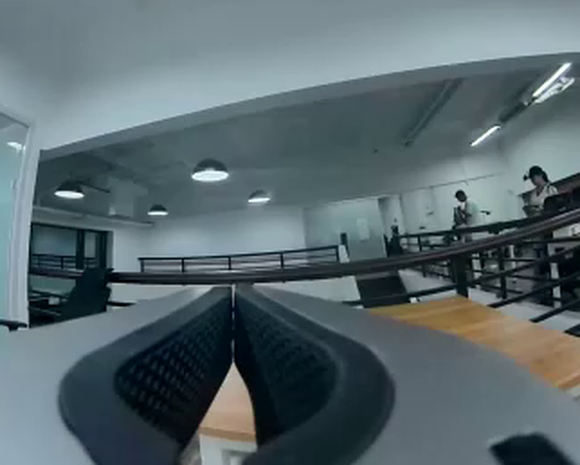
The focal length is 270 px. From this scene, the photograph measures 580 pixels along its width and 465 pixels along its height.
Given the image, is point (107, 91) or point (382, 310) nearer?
point (382, 310)

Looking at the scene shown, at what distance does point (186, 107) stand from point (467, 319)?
6.823ft

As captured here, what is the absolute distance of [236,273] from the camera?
175.6 cm

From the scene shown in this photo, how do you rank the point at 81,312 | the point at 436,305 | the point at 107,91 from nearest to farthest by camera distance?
the point at 436,305
the point at 81,312
the point at 107,91

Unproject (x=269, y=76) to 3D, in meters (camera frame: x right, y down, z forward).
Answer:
(-0.115, -1.088, 1.714)

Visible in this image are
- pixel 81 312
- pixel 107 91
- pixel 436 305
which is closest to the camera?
pixel 436 305

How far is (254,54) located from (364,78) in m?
0.833

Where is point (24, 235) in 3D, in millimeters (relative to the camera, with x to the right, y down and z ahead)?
(-2332, 186, 1795)

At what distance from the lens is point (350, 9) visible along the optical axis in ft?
5.472

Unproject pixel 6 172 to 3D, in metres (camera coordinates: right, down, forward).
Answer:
(-2.611, -0.386, 1.675)

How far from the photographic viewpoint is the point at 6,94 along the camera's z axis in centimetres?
152.0

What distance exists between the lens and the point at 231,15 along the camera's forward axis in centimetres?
178.6

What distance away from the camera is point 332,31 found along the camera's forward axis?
66.09 inches

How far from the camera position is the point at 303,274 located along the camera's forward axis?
5.560 ft

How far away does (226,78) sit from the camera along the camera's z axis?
175.3 cm

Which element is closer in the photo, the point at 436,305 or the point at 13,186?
the point at 436,305

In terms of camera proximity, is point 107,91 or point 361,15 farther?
point 107,91

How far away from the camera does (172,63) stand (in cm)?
182.8

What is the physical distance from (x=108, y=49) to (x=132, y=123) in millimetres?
1103

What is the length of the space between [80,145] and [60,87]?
0.904 m

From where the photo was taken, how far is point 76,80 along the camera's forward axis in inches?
77.37

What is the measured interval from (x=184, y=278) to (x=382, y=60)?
2.023 meters

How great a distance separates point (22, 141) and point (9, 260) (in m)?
1.145
